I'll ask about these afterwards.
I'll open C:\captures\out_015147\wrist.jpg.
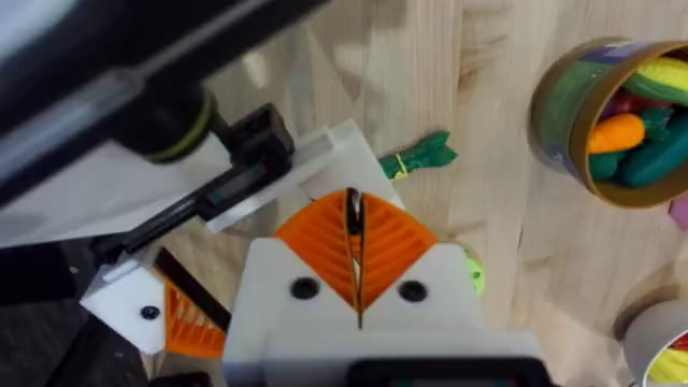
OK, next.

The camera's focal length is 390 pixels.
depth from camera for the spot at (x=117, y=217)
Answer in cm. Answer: About 15.4 cm
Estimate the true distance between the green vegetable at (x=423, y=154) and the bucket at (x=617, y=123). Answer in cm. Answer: About 16.1 cm
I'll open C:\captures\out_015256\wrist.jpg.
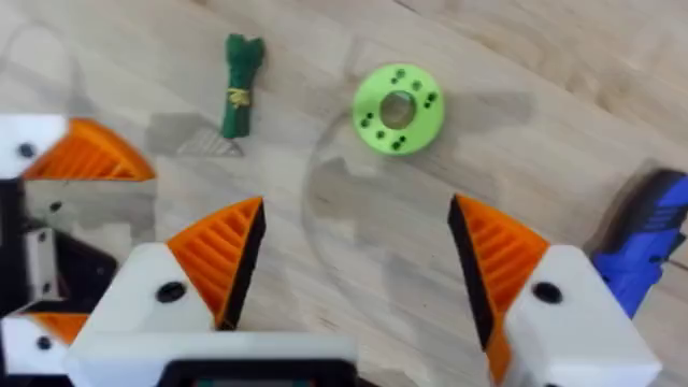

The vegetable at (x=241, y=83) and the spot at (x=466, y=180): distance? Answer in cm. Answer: About 24.8 cm
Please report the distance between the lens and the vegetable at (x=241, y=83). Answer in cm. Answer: About 38.7 cm
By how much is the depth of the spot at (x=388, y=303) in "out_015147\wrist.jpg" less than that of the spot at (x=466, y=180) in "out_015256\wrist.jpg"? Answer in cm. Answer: 27.4 cm
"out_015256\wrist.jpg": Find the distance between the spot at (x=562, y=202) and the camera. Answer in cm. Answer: About 41.0 cm
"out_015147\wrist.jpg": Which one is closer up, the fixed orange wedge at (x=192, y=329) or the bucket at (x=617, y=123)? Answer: The fixed orange wedge
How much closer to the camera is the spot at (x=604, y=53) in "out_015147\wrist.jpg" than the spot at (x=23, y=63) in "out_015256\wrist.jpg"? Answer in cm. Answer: 7.4 cm
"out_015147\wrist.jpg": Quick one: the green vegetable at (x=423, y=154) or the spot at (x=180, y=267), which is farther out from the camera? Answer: The green vegetable at (x=423, y=154)
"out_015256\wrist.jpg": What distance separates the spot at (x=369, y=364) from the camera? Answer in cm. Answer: About 45.2 cm
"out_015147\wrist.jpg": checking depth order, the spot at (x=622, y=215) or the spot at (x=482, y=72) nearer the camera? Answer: The spot at (x=482, y=72)
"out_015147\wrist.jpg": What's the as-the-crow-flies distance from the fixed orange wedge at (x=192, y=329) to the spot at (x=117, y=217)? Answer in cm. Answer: About 11.6 cm
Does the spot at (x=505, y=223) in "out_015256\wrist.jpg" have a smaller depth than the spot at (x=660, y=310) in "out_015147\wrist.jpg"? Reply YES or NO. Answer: YES
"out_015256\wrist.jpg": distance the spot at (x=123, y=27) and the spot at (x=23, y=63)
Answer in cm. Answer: About 11.6 cm
